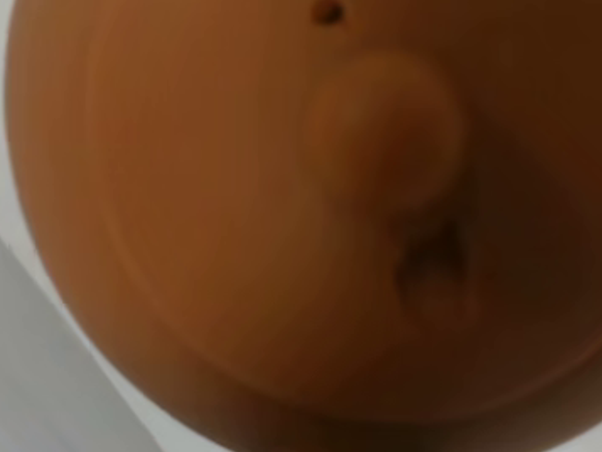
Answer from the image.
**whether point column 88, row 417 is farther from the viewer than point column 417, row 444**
yes

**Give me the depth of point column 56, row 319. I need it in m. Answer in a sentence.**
The camera is separated from point column 56, row 319 by 0.419 m.

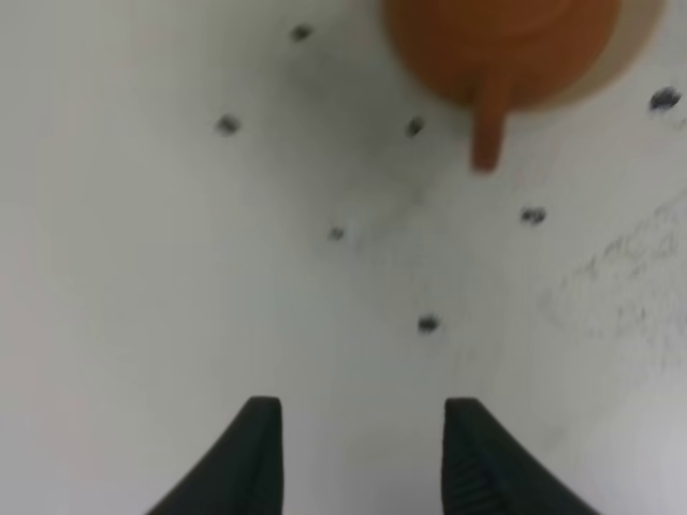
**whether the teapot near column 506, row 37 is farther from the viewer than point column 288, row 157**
no

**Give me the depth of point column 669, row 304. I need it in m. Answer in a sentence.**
The camera is separated from point column 669, row 304 by 0.282 m.

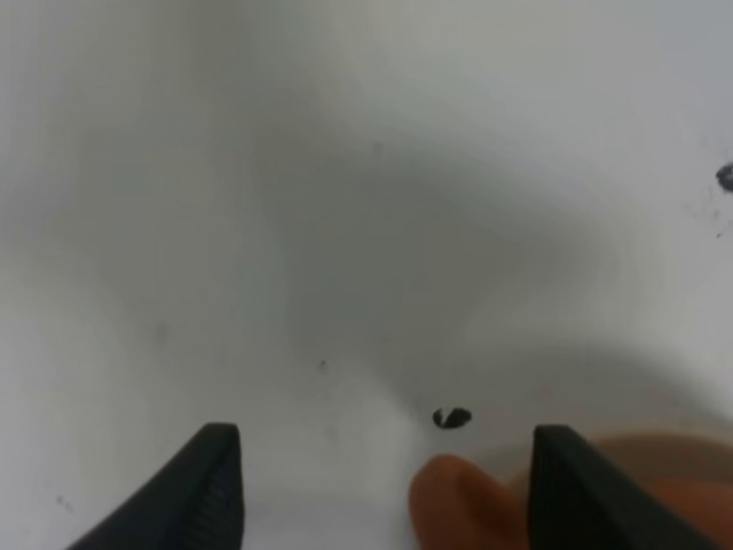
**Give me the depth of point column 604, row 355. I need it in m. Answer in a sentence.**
The camera is separated from point column 604, row 355 by 0.176 m.

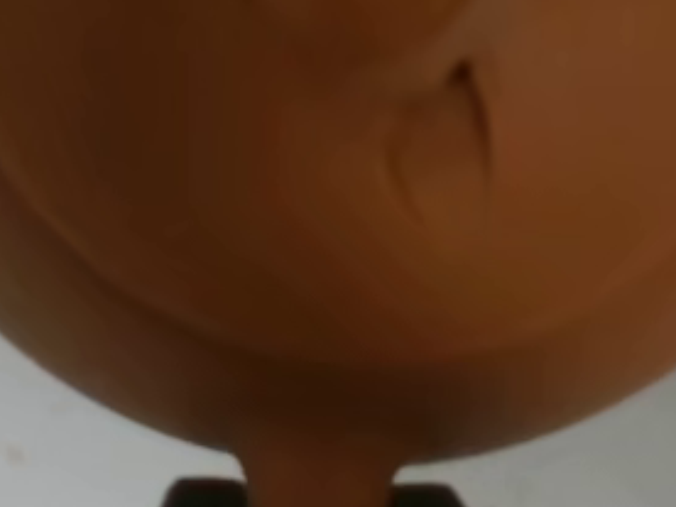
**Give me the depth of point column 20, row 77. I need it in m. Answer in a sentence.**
The camera is separated from point column 20, row 77 by 0.088 m.

